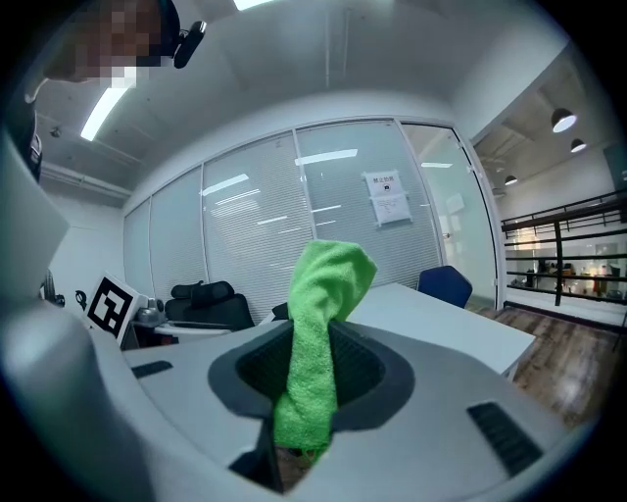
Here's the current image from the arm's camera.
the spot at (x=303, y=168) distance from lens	1236 mm.
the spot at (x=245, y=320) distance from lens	1069 mm.
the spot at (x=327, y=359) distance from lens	93 mm.
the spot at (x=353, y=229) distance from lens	1175 mm.
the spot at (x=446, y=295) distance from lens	800 mm.
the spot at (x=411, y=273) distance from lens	1104 mm.
